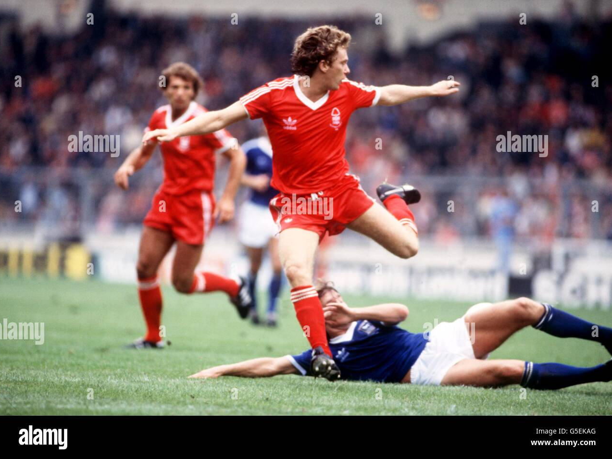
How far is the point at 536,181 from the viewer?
16212 millimetres

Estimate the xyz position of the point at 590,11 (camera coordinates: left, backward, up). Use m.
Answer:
(-7.74, -21.97, 5.94)

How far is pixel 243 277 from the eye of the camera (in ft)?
31.9

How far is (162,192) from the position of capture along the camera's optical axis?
8.39m

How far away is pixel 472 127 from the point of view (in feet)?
70.1

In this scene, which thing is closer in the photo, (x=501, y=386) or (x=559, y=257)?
(x=501, y=386)

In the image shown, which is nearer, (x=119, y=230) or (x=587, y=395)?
(x=587, y=395)

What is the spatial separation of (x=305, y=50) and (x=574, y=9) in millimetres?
17956

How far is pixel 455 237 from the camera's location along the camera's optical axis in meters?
16.2

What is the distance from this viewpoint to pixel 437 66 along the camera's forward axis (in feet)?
77.1

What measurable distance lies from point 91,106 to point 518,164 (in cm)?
1302

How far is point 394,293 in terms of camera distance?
16060 mm

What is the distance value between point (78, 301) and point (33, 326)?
11.9ft

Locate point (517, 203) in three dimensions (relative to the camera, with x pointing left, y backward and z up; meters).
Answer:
(-4.21, -16.09, 0.52)

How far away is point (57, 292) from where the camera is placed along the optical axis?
14.6 m

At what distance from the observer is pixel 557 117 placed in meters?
20.4

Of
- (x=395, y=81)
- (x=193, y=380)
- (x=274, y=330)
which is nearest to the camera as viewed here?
(x=193, y=380)

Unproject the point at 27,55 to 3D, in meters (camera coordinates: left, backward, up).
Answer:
(9.16, -26.62, 5.71)

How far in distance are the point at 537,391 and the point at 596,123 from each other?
1549 cm

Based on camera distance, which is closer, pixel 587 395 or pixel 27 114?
pixel 587 395

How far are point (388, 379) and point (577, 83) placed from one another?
17.0 meters

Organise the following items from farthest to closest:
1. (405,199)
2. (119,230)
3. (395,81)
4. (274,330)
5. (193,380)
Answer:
1. (395,81)
2. (119,230)
3. (274,330)
4. (405,199)
5. (193,380)

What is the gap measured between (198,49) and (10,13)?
722 centimetres
